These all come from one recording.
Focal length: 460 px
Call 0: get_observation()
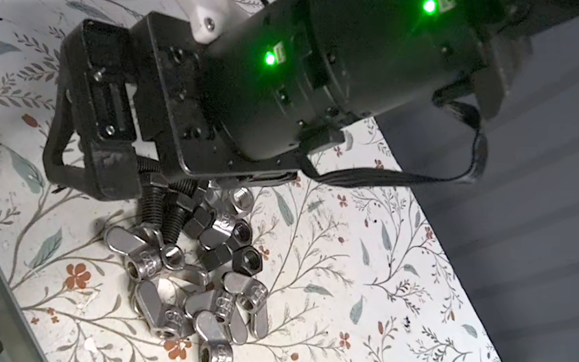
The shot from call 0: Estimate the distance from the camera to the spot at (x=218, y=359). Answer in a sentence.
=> The camera is 11.1 inches from the spot at (x=218, y=359).
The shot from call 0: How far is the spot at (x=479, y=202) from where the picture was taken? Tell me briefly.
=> 22.5 inches, roughly.
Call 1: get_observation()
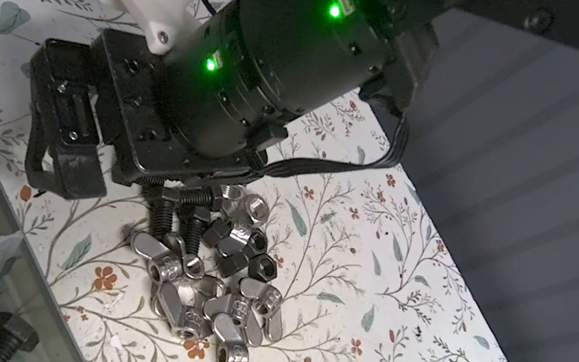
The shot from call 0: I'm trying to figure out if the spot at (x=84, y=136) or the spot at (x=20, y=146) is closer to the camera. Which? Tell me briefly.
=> Should be the spot at (x=84, y=136).
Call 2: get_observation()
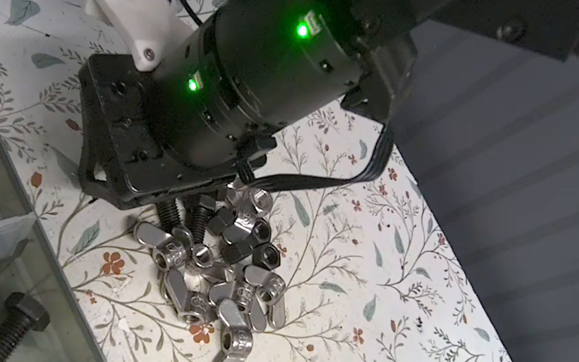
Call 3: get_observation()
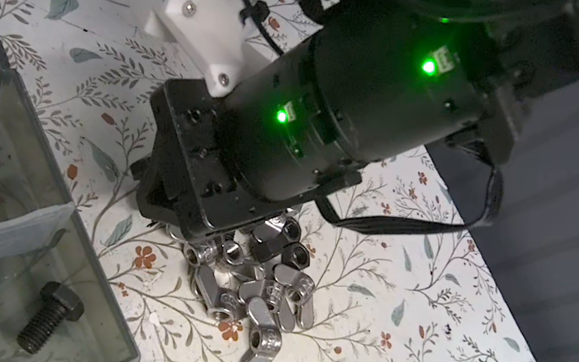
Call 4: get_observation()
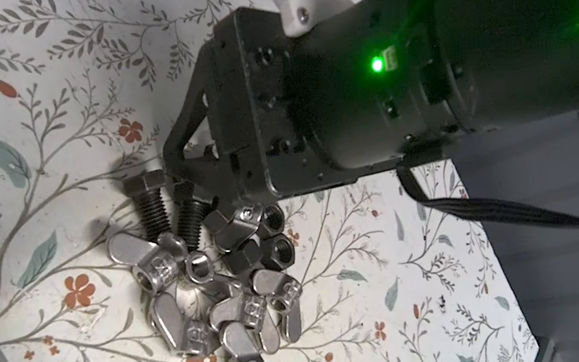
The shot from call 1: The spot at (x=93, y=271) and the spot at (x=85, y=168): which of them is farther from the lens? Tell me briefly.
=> The spot at (x=93, y=271).
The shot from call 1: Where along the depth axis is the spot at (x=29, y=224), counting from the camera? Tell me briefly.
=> 10.4 inches, roughly.
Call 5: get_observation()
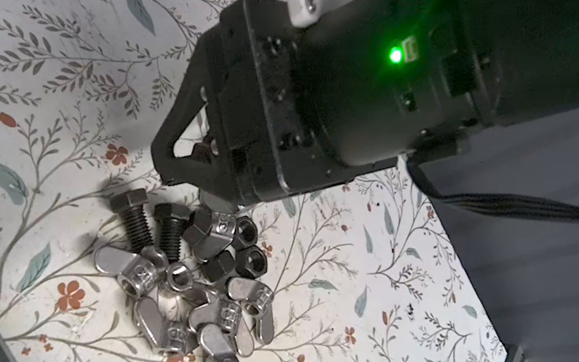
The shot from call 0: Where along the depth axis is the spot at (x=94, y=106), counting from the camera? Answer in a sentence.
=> The depth is 7.2 inches.
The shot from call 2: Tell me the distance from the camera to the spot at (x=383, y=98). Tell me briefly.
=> Somewhere near 7.3 inches.
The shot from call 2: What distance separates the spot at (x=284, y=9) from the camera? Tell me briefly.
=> Looks like 7.0 inches.
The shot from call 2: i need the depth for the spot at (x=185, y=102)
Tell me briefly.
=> Maybe 8.5 inches.
